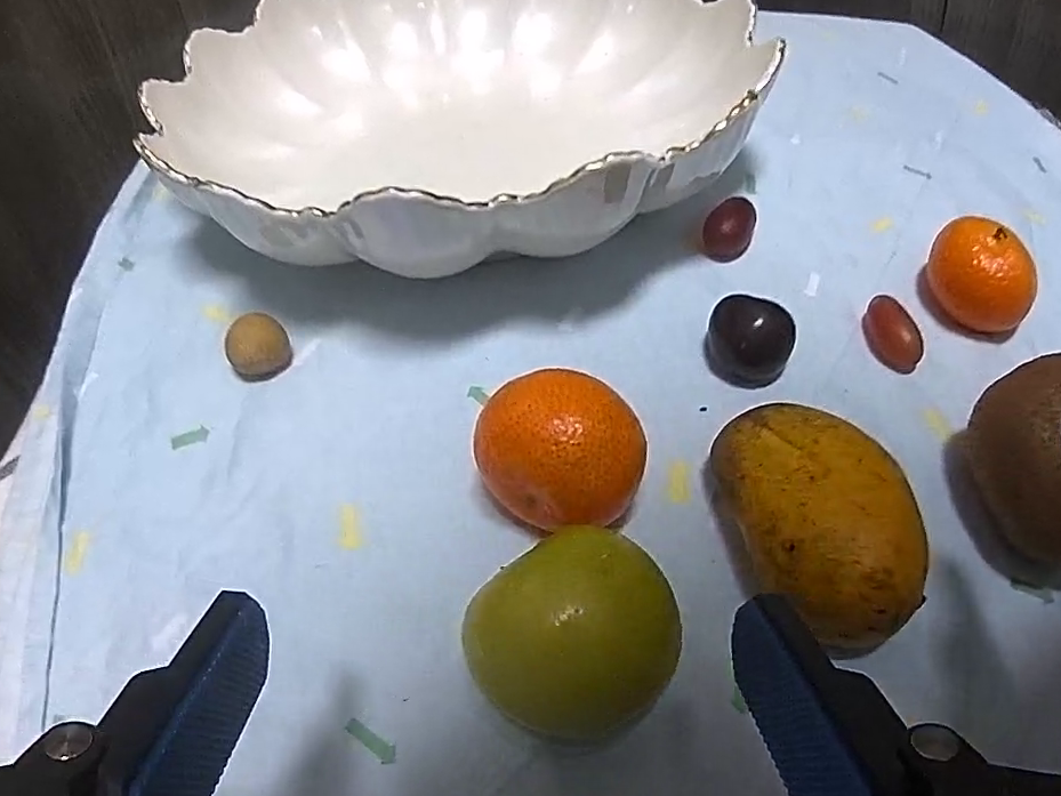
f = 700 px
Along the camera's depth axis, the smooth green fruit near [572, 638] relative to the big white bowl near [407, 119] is closer.
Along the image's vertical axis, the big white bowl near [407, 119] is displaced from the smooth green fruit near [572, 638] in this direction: up.
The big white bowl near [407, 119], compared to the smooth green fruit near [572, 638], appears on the left side in the image.
